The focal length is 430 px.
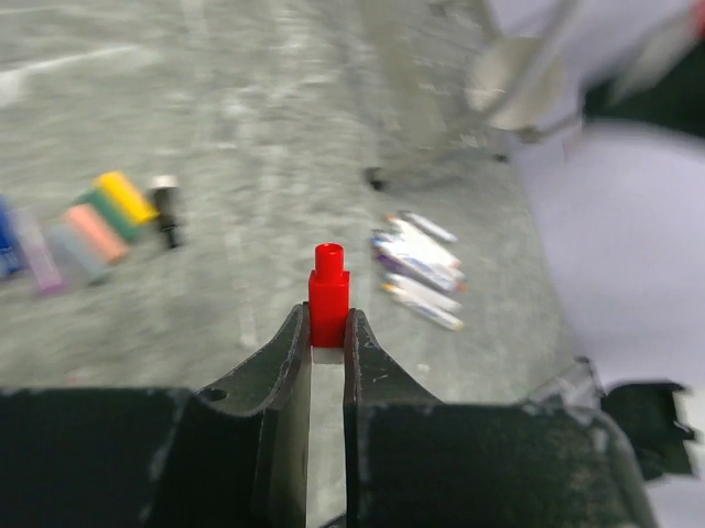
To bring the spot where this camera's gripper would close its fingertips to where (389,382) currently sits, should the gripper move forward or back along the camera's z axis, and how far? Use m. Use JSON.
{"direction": "back", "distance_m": 0.065}

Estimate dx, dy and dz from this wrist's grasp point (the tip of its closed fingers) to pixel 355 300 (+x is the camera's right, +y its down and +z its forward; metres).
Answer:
(0.009, 0.009, 0.194)

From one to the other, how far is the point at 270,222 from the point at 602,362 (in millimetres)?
648

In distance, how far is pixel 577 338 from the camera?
2.394 feet

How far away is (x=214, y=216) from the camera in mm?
272

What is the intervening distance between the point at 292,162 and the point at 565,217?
0.575 meters

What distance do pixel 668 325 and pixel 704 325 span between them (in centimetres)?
4.3

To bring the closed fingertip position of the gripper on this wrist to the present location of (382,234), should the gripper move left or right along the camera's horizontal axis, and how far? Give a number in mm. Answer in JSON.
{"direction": "right", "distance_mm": 35}

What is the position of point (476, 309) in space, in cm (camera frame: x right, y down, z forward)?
(14.1, 4.8, 48.5)

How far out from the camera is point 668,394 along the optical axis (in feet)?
1.313

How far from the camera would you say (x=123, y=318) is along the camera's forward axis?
0.707 feet

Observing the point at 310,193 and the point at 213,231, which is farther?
the point at 310,193

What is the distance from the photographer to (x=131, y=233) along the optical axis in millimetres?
222

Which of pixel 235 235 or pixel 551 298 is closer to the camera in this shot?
pixel 235 235

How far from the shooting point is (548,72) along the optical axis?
538 millimetres

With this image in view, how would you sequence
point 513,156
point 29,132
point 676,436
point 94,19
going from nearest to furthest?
point 29,132 < point 94,19 < point 676,436 < point 513,156

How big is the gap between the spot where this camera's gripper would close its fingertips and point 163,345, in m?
0.122

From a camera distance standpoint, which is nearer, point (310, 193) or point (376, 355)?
point (376, 355)

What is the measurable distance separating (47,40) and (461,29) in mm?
657

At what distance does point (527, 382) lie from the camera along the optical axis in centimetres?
52.3

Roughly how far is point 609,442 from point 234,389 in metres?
0.061

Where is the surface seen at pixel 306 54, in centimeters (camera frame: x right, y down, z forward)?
(-4.1, -19.7, 39.7)

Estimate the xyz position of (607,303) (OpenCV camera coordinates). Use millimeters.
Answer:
(418, 59, 698)

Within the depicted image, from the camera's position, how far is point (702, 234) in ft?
2.009

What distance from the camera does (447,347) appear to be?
1.375 ft

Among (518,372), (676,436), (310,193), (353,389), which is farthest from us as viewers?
(518,372)

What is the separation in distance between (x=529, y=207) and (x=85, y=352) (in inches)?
27.21
